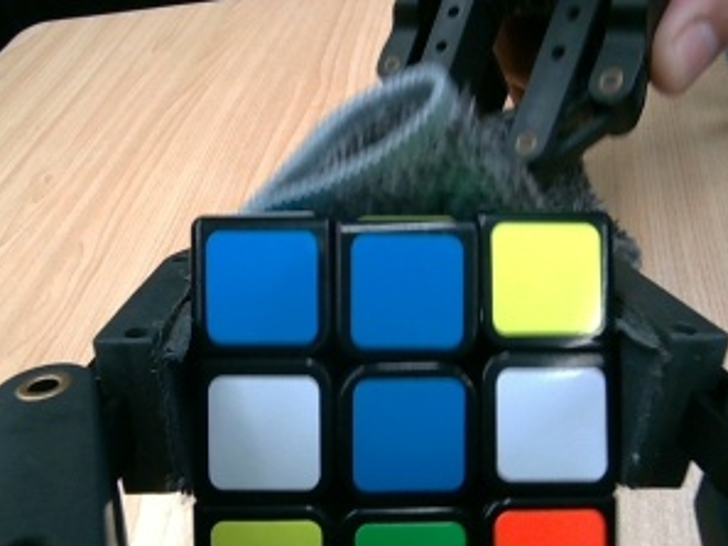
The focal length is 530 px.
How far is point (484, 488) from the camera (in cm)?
7.8
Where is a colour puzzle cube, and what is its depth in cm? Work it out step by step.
Position in the image: (405, 434)
Endpoints: (194, 401), (616, 401)
Size in pixels = 616 - 194 = 422 px
Physical size ~ 6.2 cm
Depth = focal length * physical size / size in pixels = 530 * 6.2 / 422 = 7.8 cm
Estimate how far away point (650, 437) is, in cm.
7.5
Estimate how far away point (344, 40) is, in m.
0.396
